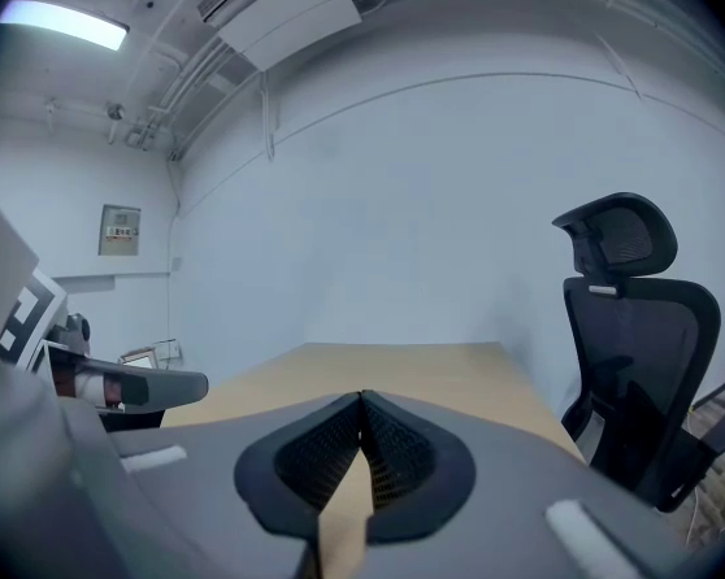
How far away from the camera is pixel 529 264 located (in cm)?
59.1

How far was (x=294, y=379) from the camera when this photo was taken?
1.770 ft

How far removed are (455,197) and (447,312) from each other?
0.454 meters

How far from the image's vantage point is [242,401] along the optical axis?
1.323 feet

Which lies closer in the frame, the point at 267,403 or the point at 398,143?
the point at 267,403

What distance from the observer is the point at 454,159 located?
690mm

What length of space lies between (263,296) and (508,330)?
4.156 ft

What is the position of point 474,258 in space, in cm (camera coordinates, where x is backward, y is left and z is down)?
(-68.2, -42.5, -11.9)

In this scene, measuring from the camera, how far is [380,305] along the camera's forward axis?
2.737 ft

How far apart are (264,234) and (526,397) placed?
4.569 feet

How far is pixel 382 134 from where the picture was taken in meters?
0.820

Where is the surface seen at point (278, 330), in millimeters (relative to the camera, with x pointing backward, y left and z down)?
(-1075, 486, 235)

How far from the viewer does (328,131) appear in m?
0.973

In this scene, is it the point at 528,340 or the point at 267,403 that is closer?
the point at 267,403

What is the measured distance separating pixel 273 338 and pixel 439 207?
1.106 m

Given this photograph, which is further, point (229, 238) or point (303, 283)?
point (229, 238)

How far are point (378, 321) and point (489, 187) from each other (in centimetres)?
71.0

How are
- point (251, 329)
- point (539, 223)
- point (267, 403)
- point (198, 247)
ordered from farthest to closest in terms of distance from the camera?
point (198, 247)
point (251, 329)
point (539, 223)
point (267, 403)

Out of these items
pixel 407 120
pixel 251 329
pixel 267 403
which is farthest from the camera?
pixel 251 329

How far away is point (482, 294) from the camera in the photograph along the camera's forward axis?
26.52 inches

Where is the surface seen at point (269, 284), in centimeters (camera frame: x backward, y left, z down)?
(-110.6, 55.1, -3.0)

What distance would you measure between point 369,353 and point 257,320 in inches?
31.89

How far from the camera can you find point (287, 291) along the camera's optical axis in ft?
3.427
